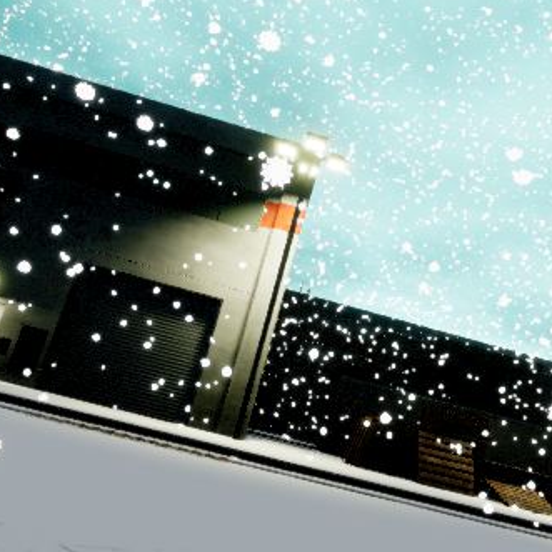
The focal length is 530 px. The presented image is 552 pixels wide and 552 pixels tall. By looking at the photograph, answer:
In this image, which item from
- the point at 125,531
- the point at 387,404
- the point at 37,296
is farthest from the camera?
the point at 387,404

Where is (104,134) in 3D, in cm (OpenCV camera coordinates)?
(-608, -503, 2038)

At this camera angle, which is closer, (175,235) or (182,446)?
(182,446)

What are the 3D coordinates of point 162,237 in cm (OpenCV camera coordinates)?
(-391, -129, 1948)

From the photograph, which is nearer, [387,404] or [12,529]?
[12,529]

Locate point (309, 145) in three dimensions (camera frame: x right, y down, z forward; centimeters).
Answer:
(119, -423, 1792)

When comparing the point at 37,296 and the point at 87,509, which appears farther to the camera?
the point at 37,296

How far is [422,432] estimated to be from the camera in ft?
57.2

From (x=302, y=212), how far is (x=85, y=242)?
7643mm

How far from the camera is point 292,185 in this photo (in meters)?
20.0

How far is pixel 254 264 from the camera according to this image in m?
19.4

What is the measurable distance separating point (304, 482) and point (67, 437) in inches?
180

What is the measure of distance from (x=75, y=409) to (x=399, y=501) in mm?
7257

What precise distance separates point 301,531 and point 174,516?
1383mm

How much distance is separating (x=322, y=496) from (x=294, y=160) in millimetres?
13880

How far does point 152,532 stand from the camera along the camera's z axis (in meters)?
3.85

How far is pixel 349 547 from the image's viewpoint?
16.3 feet

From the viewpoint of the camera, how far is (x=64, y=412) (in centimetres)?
1167

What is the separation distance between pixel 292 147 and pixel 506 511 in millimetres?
12819

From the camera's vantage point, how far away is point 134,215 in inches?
773

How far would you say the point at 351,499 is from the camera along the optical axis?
946 cm

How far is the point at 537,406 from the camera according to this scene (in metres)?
29.2

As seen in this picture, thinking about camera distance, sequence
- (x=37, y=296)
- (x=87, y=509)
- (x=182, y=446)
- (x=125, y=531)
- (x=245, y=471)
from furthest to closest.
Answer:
(x=37, y=296)
(x=182, y=446)
(x=245, y=471)
(x=87, y=509)
(x=125, y=531)
